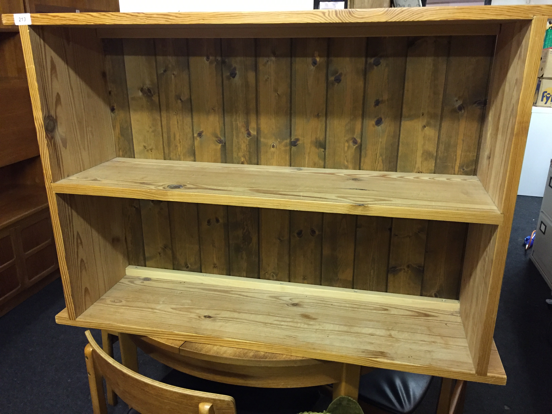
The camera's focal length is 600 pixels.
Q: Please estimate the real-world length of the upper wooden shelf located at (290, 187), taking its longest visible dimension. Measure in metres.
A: It's 1.0m long.
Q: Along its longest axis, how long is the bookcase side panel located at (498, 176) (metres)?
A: Around 0.7m, longest side.
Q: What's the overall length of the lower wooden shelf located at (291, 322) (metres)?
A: Somewhere around 1.0m.
